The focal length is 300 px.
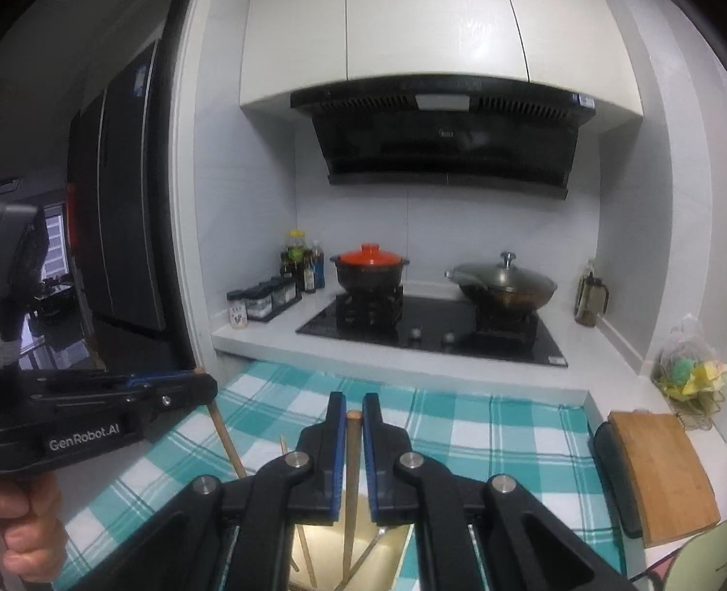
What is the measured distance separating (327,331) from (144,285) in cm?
62.6

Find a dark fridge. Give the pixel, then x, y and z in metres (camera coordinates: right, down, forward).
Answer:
(119, 228), at (-0.843, -0.258, 0.769)

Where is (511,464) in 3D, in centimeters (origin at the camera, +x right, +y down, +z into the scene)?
(26.5, 28.8, 41.6)

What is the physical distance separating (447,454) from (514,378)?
0.804 ft

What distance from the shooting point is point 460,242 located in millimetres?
1074

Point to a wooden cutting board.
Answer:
[664,476]

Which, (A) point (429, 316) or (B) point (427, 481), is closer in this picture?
(B) point (427, 481)

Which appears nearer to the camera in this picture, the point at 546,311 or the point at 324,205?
the point at 546,311

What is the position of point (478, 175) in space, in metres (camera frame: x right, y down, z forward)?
(0.385, -0.410, 0.898)

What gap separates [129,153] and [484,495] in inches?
44.08

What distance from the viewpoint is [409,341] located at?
29.89 inches

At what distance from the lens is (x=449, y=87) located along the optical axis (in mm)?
619

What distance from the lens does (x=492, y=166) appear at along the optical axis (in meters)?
0.869

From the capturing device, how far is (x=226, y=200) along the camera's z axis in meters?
0.816

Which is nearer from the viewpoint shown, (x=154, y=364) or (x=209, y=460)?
(x=209, y=460)

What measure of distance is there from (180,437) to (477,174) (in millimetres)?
1104

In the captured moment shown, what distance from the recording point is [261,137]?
36.35 inches

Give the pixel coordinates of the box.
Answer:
(387, 579)

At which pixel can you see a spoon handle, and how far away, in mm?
[372,549], 243 mm

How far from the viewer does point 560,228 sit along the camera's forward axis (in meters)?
0.927

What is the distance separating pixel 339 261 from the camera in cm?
89.8
